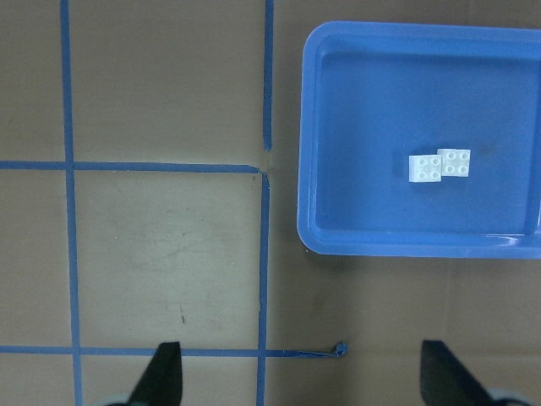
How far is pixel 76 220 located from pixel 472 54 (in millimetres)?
520

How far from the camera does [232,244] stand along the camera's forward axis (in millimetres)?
493

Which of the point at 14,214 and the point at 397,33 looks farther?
the point at 14,214

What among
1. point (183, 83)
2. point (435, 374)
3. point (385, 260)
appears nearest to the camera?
point (435, 374)

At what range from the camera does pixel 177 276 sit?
0.496 m

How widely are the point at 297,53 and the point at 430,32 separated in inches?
5.90

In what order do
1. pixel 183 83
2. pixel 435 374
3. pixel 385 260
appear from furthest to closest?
1. pixel 385 260
2. pixel 183 83
3. pixel 435 374

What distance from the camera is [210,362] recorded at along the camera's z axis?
0.509 m

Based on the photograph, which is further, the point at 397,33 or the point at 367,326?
the point at 367,326

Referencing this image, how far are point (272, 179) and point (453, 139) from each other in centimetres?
22.7

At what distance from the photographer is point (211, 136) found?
47.7cm

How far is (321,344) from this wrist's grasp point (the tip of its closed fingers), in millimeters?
374

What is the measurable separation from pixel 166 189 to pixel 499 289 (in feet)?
1.452

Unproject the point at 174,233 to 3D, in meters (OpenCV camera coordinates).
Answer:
(-0.122, 0.035, 0.489)

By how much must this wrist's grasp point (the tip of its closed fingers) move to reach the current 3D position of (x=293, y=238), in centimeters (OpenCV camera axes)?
(1.4, -1.4, 33.3)

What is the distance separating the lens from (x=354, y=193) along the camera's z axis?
0.486 metres

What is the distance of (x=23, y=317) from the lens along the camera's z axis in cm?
49.8

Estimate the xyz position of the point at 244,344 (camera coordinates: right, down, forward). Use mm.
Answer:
(-36, 181, 508)

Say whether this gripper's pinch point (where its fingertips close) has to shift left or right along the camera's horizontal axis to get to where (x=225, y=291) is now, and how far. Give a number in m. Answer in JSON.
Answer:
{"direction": "left", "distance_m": 0.073}

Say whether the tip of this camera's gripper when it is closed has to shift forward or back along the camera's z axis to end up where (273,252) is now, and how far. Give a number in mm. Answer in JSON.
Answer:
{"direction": "forward", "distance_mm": 334}

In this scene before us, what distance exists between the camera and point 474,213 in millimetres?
492

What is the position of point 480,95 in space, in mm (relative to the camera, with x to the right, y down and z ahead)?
(252, -133, 475)

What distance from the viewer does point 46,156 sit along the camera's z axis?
47.5 centimetres

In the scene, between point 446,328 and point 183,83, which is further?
point 446,328

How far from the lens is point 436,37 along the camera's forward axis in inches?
17.26

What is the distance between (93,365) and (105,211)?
0.203 m

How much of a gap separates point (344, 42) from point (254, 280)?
1.003 feet
